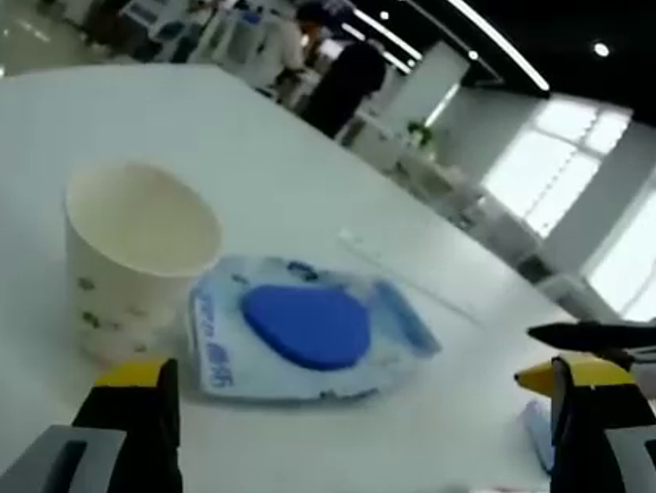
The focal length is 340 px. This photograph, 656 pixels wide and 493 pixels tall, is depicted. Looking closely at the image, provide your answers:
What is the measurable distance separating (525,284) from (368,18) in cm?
582.5

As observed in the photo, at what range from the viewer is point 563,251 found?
2536 mm

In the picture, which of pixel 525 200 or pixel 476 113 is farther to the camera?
pixel 476 113

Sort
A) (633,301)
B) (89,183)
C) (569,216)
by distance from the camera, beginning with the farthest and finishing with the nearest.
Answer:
(569,216) > (633,301) > (89,183)

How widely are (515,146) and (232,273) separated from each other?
469.6 centimetres

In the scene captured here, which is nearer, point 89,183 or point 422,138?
point 89,183

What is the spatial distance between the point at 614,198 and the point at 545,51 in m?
2.281

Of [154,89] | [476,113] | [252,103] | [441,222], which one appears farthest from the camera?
[476,113]

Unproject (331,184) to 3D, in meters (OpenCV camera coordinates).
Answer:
(0.006, -0.109, 0.590)

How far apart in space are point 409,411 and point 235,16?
11.376ft

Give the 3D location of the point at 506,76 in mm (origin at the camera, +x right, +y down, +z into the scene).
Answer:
(2894, -2765, 4442)

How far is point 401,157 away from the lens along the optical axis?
3173mm

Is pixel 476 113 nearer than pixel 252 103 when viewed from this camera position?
No

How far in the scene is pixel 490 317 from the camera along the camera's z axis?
533mm

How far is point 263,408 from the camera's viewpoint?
0.570 ft

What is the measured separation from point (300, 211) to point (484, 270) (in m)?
0.588

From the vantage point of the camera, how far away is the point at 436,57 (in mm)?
4891

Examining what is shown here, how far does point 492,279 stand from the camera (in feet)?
2.554

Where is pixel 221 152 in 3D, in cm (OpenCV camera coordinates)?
(-14.1, -11.9, 41.1)

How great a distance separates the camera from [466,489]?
0.616 ft

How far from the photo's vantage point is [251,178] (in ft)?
1.344

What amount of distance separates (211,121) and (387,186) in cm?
53.9

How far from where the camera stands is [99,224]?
4.45 inches
